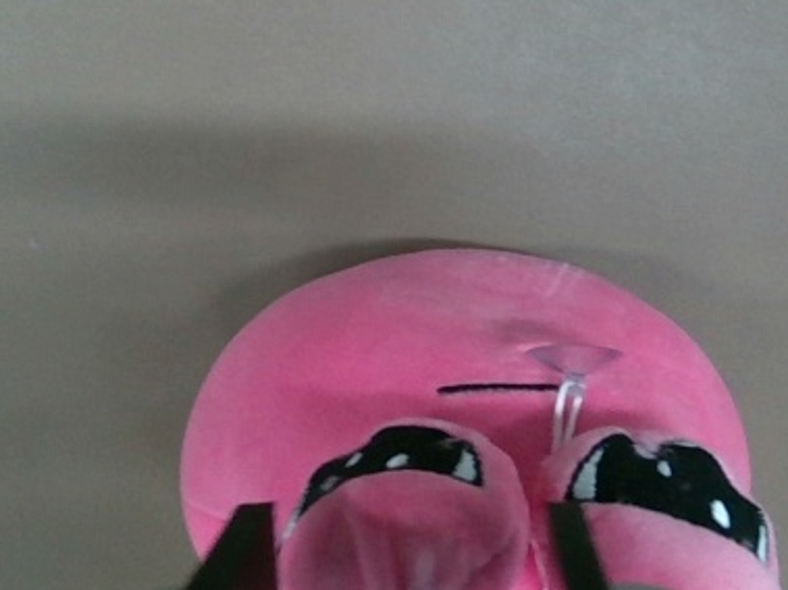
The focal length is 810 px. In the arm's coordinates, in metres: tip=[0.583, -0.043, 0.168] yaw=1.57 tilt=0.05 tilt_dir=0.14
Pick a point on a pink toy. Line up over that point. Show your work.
Pink toy: pixel (418, 399)
Spot straight below the gripper: (409, 541)
Error right in the picture ≈ -0.001 m
Error up in the picture ≈ 0.000 m
Picture right, in the arm's axes = (cos(yaw), sin(yaw)) = (cos(1.57), sin(1.57)) = (0.001, 1.000)
Picture up, in the arm's axes = (-sin(yaw), cos(yaw)) = (-1.000, 0.001)
Move = error right × picture right + error up × picture up = -0.001 × (0.001, 1.000) + 0.000 × (-1.000, 0.001) = (0.000, -0.001) m
New position = tip + move = (0.583, -0.043) + (0.000, -0.001) = (0.583, -0.044) m
Distance to move = √(0.000² + (-0.001)²) = 0.001 m
Lined up before moving (within 0.02 m)? 0.001 < 0.02, so yes
